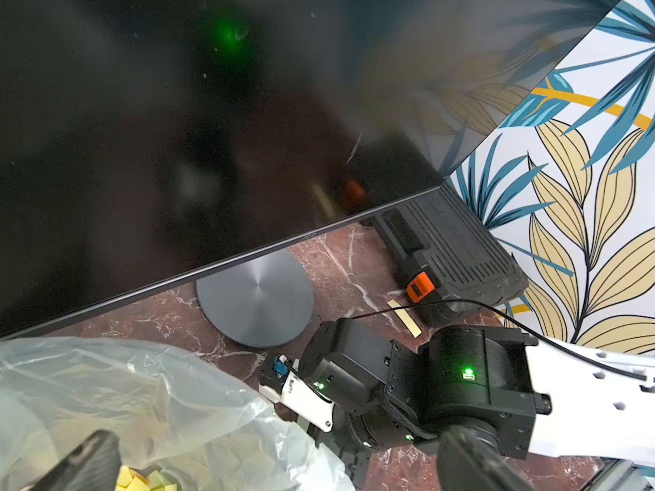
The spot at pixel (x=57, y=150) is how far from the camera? 5.4 inches
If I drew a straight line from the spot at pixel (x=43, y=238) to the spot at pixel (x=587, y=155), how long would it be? 32.8 inches
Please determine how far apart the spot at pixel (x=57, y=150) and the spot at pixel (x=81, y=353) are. 3.7 inches
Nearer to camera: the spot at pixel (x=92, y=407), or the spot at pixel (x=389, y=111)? the spot at pixel (x=92, y=407)
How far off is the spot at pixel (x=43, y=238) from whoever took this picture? 6.6 inches
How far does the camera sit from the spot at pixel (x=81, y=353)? 5.9 inches
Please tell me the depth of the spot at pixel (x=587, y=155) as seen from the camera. 27.4 inches
